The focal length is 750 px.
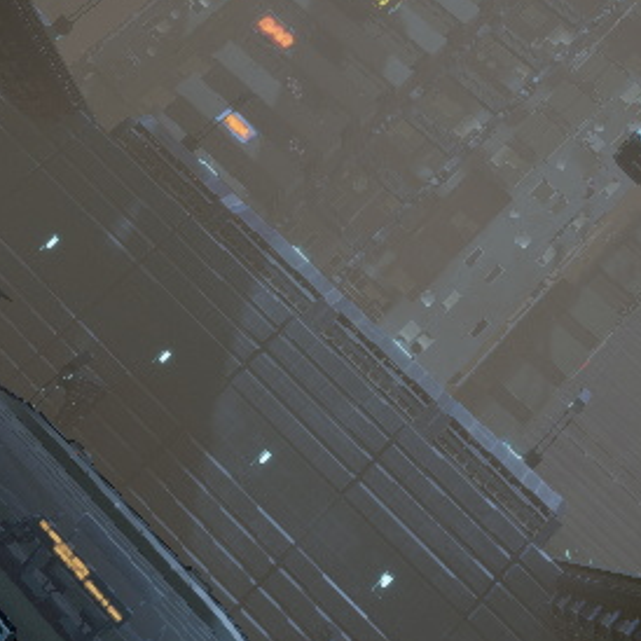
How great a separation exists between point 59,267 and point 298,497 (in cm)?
1304

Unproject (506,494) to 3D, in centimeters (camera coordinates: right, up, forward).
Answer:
(696, -644, 2831)

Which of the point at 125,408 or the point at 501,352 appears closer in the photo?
the point at 125,408

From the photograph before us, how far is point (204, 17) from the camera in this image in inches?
1777

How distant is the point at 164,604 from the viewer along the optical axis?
27066 millimetres

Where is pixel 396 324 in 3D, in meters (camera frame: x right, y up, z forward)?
(4.29, -0.09, 42.31)

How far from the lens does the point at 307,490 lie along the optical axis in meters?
28.0

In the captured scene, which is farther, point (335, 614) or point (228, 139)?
point (228, 139)

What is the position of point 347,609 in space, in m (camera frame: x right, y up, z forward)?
(0.95, -10.08, 26.90)

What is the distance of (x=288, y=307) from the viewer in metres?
29.9

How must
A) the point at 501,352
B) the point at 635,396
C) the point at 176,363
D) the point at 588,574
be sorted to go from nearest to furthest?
the point at 588,574 → the point at 176,363 → the point at 635,396 → the point at 501,352

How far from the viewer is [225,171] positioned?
41.1 m

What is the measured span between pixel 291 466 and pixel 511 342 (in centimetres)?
2234

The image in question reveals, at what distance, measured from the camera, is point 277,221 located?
41379mm

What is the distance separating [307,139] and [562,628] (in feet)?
90.8

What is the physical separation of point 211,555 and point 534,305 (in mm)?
24265

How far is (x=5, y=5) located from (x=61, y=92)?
5476mm

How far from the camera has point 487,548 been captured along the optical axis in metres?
27.4

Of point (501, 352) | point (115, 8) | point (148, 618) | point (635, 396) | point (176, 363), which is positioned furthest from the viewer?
point (115, 8)

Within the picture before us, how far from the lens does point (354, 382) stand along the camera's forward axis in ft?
94.4

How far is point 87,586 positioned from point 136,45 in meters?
40.4

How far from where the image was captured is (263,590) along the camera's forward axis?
88.8ft
